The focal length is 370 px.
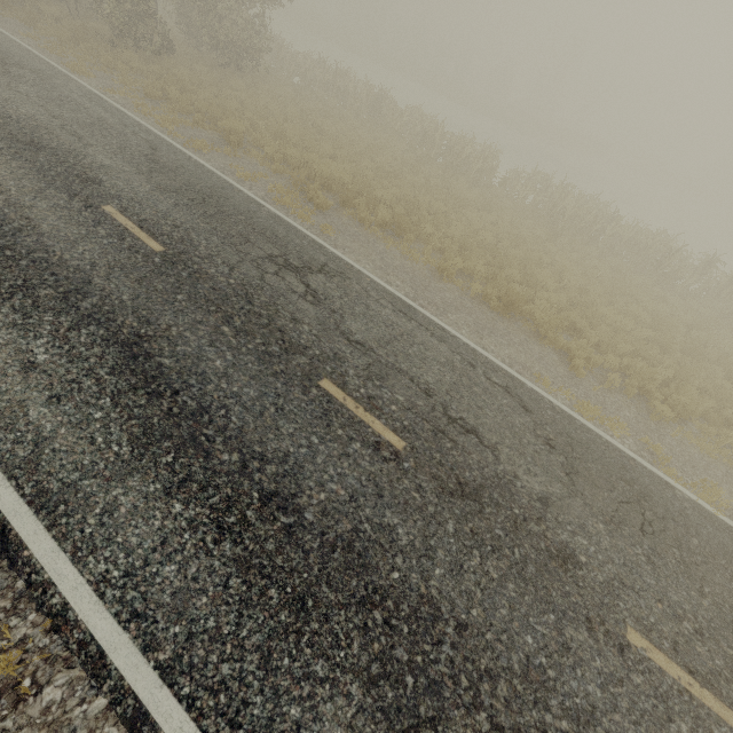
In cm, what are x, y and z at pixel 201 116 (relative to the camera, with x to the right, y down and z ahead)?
(-569, -861, 1261)

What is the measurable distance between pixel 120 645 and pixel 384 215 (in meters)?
11.0

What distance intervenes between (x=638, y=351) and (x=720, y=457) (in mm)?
3333

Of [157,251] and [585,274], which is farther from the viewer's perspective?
[585,274]

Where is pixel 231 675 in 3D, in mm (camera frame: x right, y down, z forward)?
(-1188, 2726, 3236)

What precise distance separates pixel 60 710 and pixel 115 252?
6.26m

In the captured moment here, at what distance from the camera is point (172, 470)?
13.9ft

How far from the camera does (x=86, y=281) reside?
5812 mm

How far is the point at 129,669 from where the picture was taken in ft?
10.2

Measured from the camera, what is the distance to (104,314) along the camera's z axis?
18.0 ft

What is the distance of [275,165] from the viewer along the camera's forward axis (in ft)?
38.5

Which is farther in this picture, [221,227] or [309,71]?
[309,71]

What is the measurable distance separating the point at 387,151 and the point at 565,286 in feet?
32.7

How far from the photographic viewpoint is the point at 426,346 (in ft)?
24.3

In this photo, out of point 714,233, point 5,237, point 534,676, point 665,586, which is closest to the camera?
point 534,676

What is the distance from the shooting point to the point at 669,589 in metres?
5.11

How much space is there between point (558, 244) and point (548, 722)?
644 inches

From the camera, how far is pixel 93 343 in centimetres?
509

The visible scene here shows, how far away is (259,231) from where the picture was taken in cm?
854

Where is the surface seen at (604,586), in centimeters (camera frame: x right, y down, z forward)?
(313, 290, 482)

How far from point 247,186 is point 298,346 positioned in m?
6.85

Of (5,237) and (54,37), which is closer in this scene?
(5,237)

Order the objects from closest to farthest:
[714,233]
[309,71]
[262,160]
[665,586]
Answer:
[665,586]
[262,160]
[309,71]
[714,233]
